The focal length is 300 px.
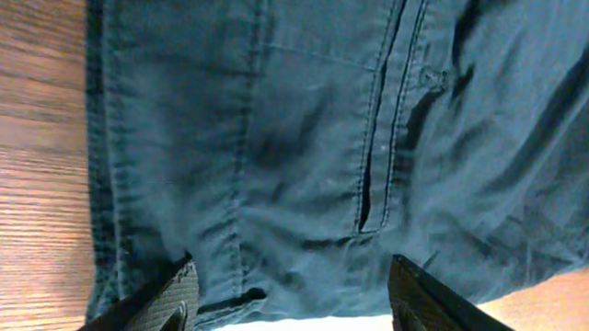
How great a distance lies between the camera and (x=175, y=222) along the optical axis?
4.62 inches

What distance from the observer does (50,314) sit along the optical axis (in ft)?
0.354

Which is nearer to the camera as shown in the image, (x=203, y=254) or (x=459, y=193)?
(x=203, y=254)

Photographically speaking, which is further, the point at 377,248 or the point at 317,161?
the point at 377,248

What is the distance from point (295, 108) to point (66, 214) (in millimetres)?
92

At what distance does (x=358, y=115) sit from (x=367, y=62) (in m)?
0.023

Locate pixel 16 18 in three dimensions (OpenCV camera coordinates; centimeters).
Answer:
(-7.9, -4.2, 8.4)

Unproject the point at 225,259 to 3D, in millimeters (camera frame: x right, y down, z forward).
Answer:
(-30, 41, 130)

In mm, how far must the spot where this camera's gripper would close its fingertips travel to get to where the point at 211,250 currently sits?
47

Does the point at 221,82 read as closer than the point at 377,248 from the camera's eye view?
Yes

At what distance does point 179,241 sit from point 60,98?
6.4cm

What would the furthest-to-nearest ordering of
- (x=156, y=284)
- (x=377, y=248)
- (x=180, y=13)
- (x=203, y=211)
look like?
(x=377, y=248)
(x=203, y=211)
(x=180, y=13)
(x=156, y=284)

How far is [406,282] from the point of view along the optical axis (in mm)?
81

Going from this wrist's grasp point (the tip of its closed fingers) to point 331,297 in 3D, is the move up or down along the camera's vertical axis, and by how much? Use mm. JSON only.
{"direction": "down", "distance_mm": 37}

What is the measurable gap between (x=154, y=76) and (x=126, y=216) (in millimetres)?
52

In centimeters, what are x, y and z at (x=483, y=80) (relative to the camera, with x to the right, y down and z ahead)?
(10.4, -4.7, 16.3)

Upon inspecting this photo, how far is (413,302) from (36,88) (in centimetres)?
12.4

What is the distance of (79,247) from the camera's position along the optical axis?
4.19 inches

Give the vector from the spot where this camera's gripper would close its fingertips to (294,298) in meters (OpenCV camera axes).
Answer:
(0.001, 0.033, 0.055)

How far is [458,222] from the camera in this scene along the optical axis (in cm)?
19.3

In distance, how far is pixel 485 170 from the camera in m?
0.186

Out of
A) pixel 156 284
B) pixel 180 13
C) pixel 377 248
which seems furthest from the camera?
pixel 377 248

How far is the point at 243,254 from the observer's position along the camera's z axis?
133 millimetres

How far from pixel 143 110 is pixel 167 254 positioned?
5.7cm

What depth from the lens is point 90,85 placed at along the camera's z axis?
95 mm

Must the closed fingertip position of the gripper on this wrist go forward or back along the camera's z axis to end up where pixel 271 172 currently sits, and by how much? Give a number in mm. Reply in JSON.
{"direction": "forward", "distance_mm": 33}

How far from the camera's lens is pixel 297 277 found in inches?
5.82
